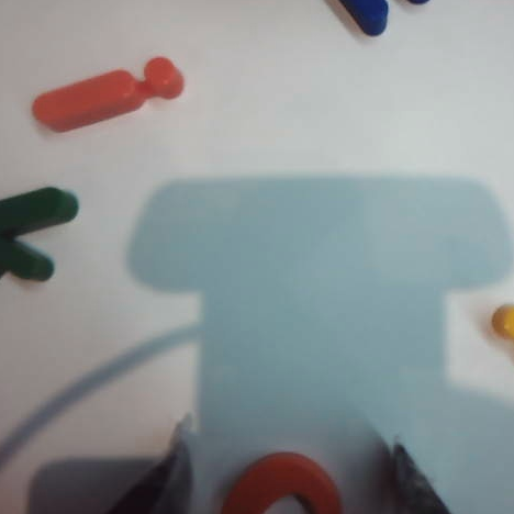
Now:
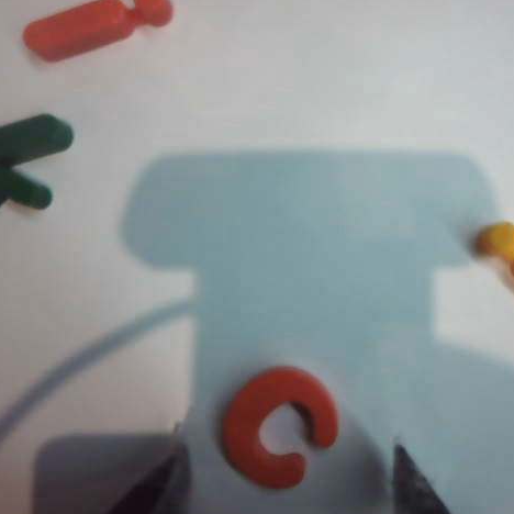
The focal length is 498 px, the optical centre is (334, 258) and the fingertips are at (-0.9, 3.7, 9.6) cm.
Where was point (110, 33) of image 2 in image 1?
[120, 104]
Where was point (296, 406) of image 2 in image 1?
[299, 500]
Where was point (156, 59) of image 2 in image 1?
[165, 131]
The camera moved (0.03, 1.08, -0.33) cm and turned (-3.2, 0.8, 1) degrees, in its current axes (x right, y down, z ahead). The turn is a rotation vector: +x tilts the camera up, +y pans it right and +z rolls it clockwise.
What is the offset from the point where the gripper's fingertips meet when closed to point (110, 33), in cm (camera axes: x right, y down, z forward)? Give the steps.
Match in image 1: (120, 104)
Lens distortion: small
Corrected for the turn = (120, 104) rotated by (3.2, -0.8, -1) degrees = (105, 76)
Parallax in y = 76 - 33 = 43 px
Pixels from centre = 76 - 258 = -182 px
Depth = (focal length * move down - pixels from centre * move ahead) / parallax = (498 * 1.08 - (-182) * (-0.33)) / 43 = (537.84 - 60.06) / 43 = 477.78 / 43 = 11.1 cm
Right of the camera = (x - centre x) * depth / focal length = (110 - 334) * 11.1 / 498 = -5.0 cm
Down from the camera = (y - centre y) * depth / focal length = (33 - 258) * 11.1 / 498 = -5.0 cm
From the fingertips = (right, down, depth) - fingertips = (-5.0, -5.0, 11.1) - (-0.9, 3.7, 9.6) = (-4.1, -8.7, 1.5) cm
Is that point where the fingertips would close? no
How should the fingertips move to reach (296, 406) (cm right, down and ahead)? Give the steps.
Match in image 1: (299, 500)
Lens distortion: small
Corrected for the turn = (299, 500) rotated by (3.2, -0.8, -1) degrees = (297, 467)
Parallax in y = 467 - 406 = 61 px
Pixels from centre = 467 - 258 = 209 px
Depth = (focal length * move down - pixels from centre * move ahead) / parallax = (498 * 1.08 - 209 * (-0.33)) / 61 = (537.84 - (-68.97)) / 61 = 606.81 / 61 = 9.9 cm
Right of the camera = (x - centre x) * depth / focal length = (296 - 334) * 9.9 / 498 = -0.8 cm
Down from the camera = (y - centre y) * depth / focal length = (406 - 258) * 9.9 / 498 = 2.9 cm
From the fingertips = (right, down, depth) - fingertips = (-0.8, 2.9, 9.9) - (-0.9, 3.7, 9.6) = (0.1, -0.8, 0.3) cm
Is that point where the fingertips would close? maybe
